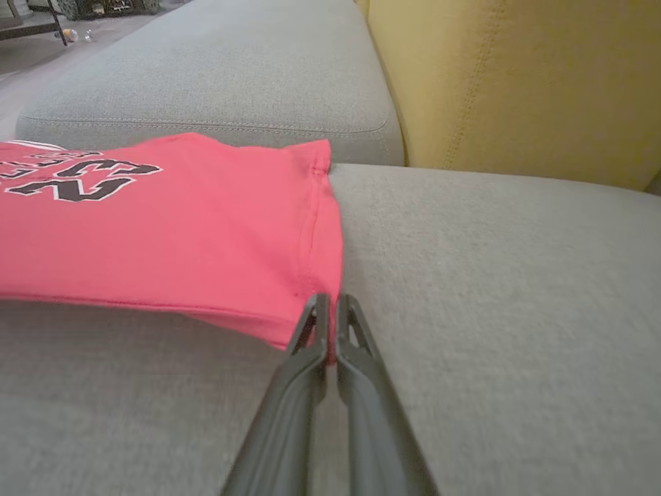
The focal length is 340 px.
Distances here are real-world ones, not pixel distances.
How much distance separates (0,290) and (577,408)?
0.837 ft

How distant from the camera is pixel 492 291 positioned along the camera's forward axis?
0.190 meters

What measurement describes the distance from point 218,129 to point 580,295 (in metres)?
0.429

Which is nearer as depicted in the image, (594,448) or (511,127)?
(594,448)

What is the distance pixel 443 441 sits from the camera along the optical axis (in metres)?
0.125

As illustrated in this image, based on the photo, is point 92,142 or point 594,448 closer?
point 594,448

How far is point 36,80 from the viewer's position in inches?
59.34

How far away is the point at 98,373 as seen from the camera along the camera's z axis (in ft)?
0.436

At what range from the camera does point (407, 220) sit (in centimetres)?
23.8

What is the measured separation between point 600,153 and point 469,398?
1.357 feet

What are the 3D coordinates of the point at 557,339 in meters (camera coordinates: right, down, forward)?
(0.115, 0.046, 0.168)

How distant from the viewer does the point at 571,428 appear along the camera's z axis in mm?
134

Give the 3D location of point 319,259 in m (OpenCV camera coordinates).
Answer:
(-0.005, 0.006, 0.162)

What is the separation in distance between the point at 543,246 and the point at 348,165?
168 mm

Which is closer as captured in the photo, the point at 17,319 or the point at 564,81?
the point at 17,319

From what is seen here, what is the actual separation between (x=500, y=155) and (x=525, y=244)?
22.8 cm

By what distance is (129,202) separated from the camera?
0.199 meters

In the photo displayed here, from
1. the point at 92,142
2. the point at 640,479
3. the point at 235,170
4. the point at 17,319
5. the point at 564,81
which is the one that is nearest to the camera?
the point at 640,479

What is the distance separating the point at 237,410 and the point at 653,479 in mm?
166

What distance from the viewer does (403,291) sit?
0.183m

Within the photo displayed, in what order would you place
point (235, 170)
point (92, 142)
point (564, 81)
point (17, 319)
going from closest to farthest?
point (17, 319), point (235, 170), point (564, 81), point (92, 142)

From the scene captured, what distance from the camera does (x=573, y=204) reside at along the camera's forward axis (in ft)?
0.945

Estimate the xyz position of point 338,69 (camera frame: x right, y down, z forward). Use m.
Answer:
(0.013, -0.293, 0.583)
